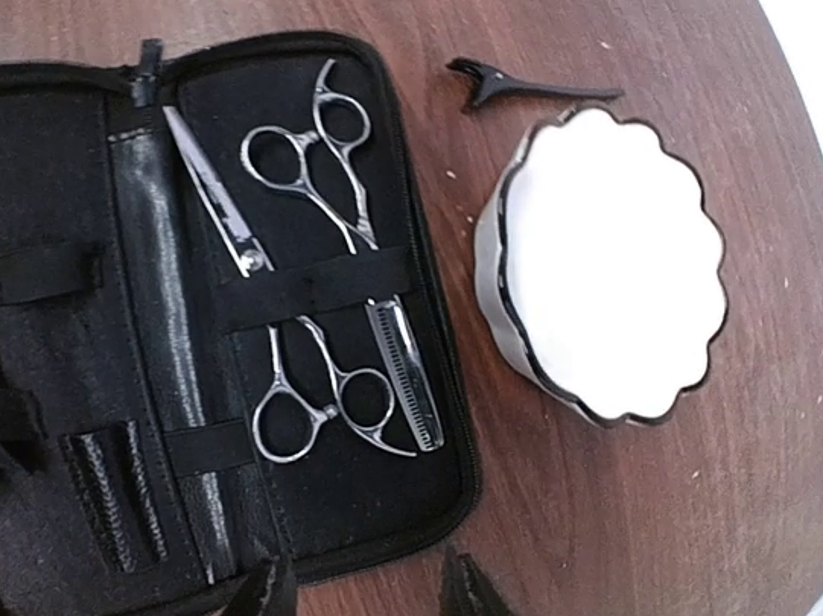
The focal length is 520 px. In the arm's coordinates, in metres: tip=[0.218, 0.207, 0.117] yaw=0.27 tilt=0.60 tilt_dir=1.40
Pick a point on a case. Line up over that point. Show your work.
Case: pixel (81, 332)
Going straight down, the gripper lands at: (295, 478)
Error right in the image: about -0.077 m
Error up in the image: about 0.055 m
Image right, in the arm's axes = (cos(yaw), sin(yaw)) = (cos(0.27), sin(0.27)) = (0.964, 0.267)
Image up, in the arm's axes = (-sin(yaw), cos(yaw)) = (-0.267, 0.964)
Move = error right * image right + error up * image up = -0.077 * (0.964, 0.267) + 0.055 * (-0.267, 0.964) = (-0.089, 0.032) m
New position = tip + move = (0.218, 0.207) + (-0.089, 0.032) = (0.129, 0.239) m
Length of the move = sqrt((-0.089)^2 + 0.032^2) = 0.095 m
Lined up to begin with (within 0.02 m)? 0.095 >= 0.02, so no
